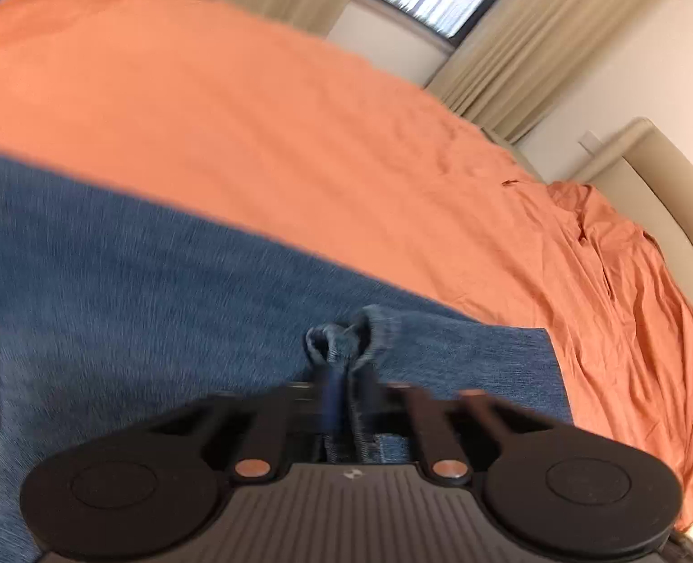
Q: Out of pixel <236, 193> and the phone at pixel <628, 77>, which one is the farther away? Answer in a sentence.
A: I don't see a phone.
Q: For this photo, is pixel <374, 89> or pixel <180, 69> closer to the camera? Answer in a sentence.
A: The nearer one is pixel <180, 69>.
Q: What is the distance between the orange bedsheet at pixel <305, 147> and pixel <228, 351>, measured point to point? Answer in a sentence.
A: My estimate is 21 centimetres.
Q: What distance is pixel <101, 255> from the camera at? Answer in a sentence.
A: The depth is 13 centimetres.
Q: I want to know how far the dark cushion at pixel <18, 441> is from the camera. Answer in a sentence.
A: No dark cushion in view, so I can't say.
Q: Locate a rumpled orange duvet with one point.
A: <630, 282>
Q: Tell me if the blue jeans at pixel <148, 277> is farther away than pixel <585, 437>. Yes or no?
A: Yes
